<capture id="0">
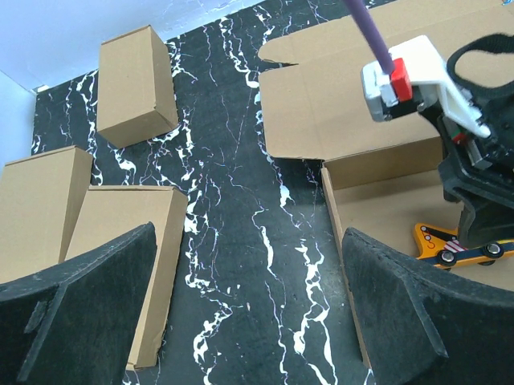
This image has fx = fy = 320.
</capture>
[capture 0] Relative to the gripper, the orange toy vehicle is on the right.
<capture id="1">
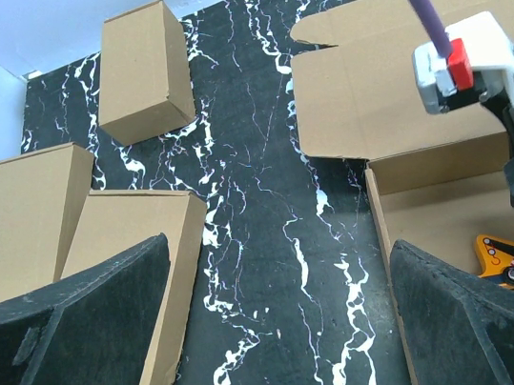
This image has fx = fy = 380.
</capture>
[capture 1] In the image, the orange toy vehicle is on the right.
